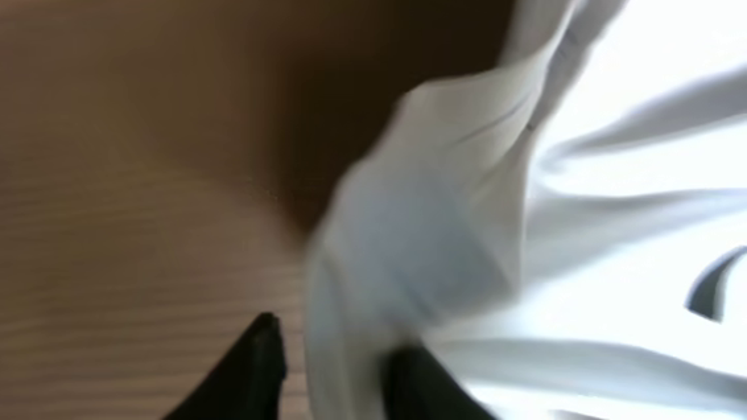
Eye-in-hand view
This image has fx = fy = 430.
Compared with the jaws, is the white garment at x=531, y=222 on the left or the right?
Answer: right
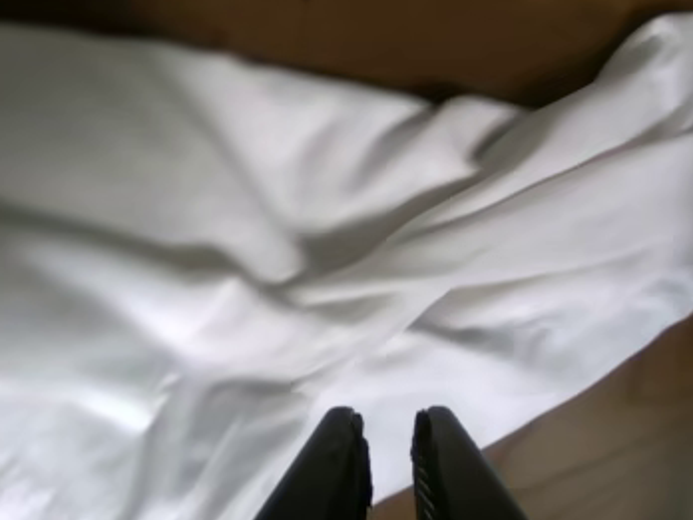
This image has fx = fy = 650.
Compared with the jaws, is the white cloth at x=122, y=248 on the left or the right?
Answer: left
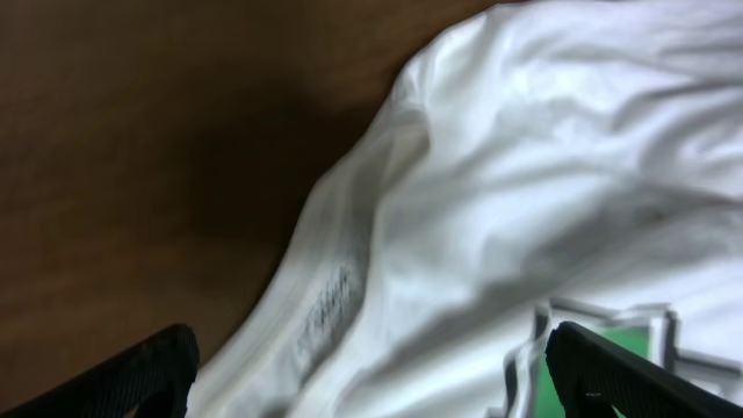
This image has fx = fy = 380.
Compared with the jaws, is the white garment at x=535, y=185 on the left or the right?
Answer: right
